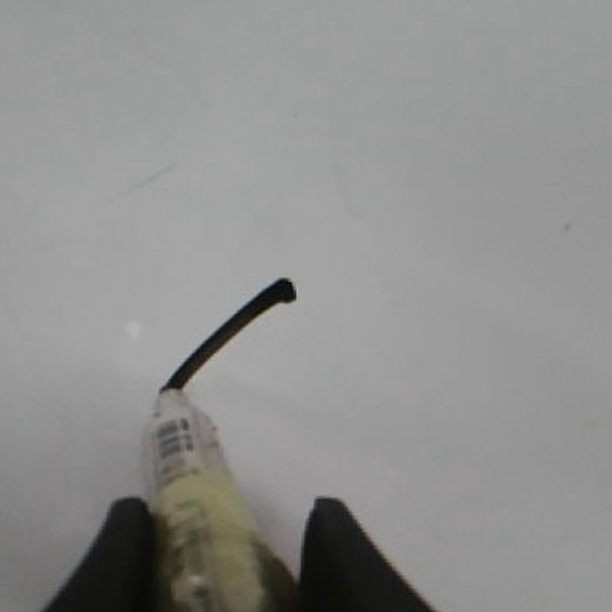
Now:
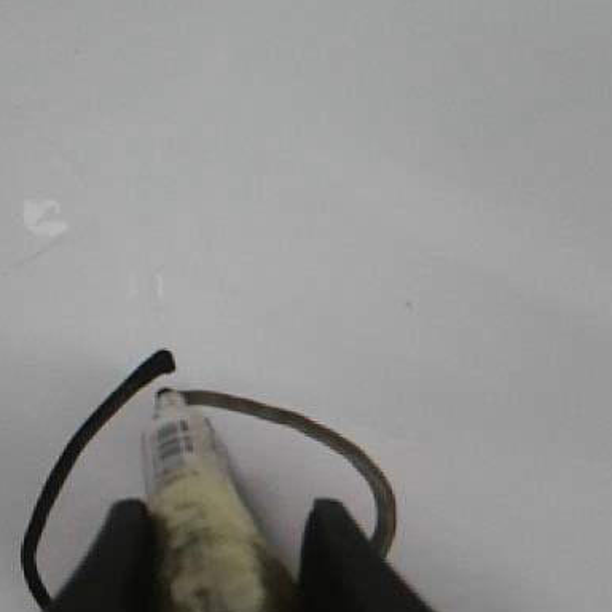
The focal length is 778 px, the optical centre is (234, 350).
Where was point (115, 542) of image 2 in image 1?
on the gripper
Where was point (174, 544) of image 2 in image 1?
on the gripper
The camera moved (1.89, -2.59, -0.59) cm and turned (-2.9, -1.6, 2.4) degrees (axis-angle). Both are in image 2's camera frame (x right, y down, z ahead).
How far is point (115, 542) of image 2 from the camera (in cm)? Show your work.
Same point in image 1: it moves with the camera, so can't triangulate
Depth ≈ 9.9 cm
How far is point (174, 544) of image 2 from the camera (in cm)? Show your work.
Same point in image 1: it moves with the camera, so can't triangulate
Depth ≈ 10.7 cm
